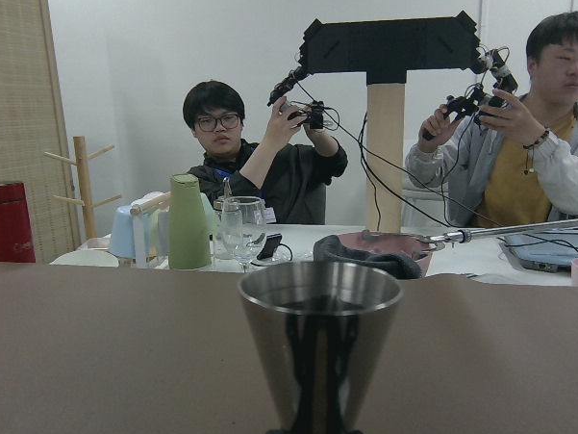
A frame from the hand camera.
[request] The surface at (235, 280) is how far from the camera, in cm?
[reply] It's about 63.2 centimetres away.
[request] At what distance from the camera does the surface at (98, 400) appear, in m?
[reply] The depth is 0.375 metres.
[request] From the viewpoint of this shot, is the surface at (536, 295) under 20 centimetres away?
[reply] nope
